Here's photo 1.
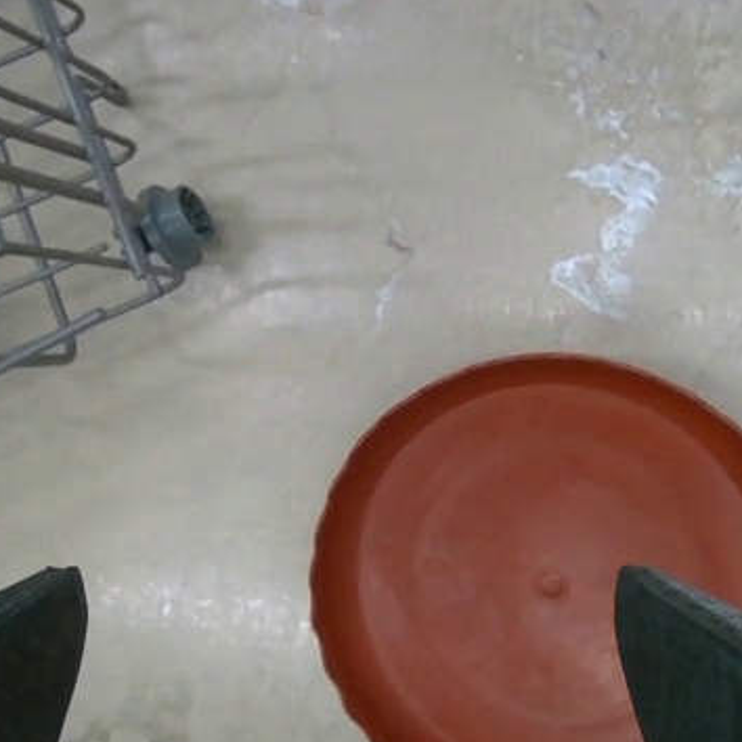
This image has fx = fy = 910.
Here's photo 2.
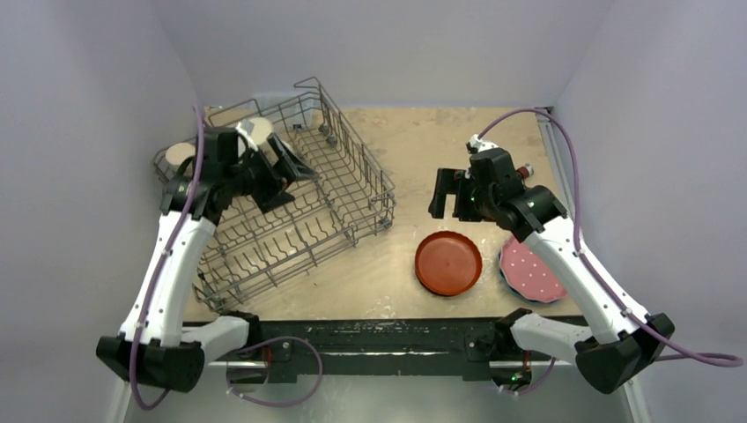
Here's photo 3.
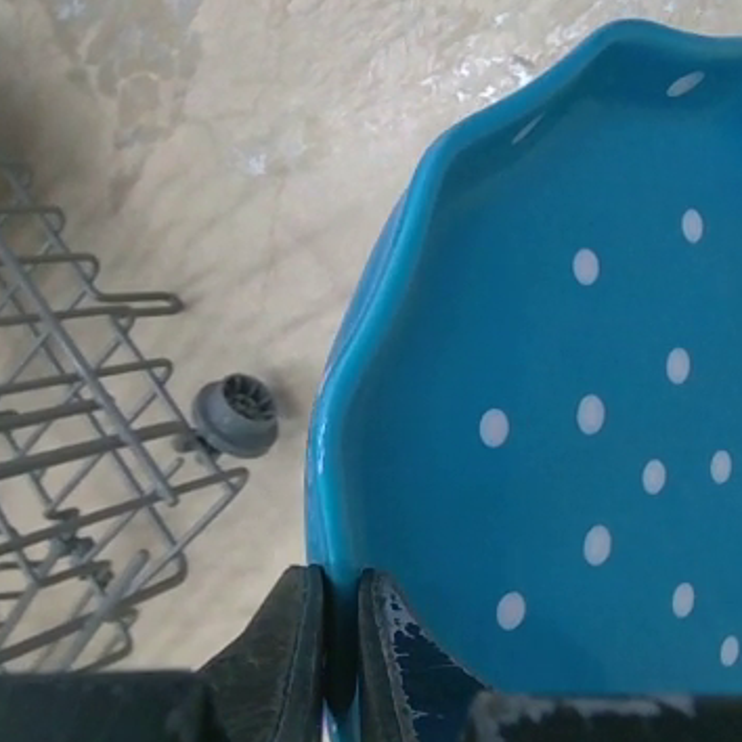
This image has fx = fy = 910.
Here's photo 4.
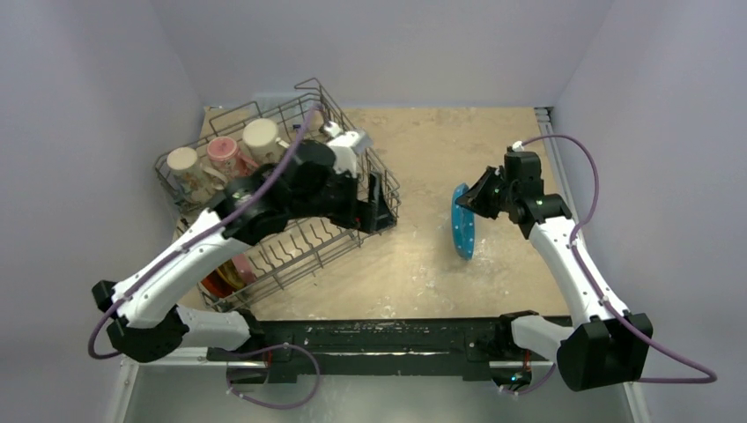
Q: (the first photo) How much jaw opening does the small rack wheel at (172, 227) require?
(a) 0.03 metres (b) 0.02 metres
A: a
